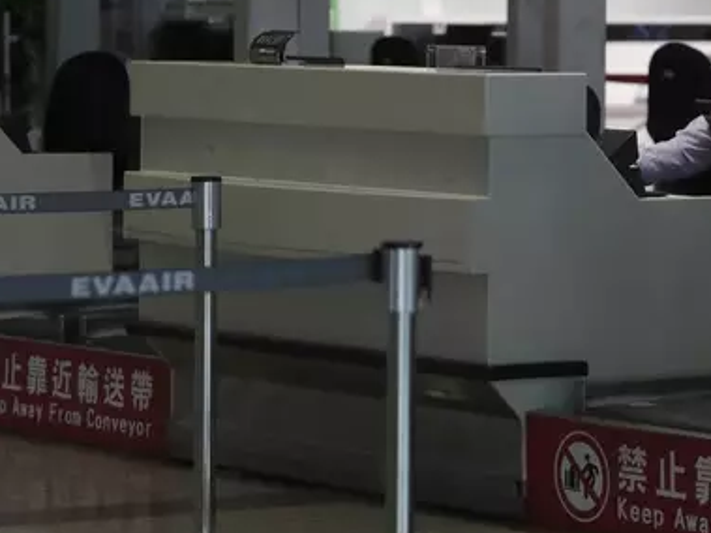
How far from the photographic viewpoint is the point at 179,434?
8631 millimetres

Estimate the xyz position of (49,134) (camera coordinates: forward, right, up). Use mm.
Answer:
(11230, -1235, 534)

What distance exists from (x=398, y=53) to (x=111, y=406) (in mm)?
3967

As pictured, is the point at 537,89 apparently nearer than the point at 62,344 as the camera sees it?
Yes

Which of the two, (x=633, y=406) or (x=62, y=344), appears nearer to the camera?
(x=633, y=406)

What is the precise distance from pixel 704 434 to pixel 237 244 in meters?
1.85

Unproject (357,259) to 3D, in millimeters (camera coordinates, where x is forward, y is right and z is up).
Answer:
(5235, 4, 12)

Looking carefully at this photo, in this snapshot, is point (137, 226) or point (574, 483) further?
point (137, 226)

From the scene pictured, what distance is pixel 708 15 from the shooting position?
21507 millimetres

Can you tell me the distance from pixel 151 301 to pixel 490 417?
5.31 ft

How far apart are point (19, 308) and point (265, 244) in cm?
203

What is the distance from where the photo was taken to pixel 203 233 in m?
6.70

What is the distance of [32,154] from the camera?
9986 millimetres

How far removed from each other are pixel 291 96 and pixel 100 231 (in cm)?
227

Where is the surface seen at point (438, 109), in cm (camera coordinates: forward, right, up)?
(753, 22, 43)

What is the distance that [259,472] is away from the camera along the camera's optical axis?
8.43 metres

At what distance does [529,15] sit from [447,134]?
5730 millimetres

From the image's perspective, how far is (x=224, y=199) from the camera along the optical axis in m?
8.30

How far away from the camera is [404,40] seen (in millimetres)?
12848

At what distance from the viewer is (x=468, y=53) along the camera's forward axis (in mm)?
7869

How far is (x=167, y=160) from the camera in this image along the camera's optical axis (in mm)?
8709
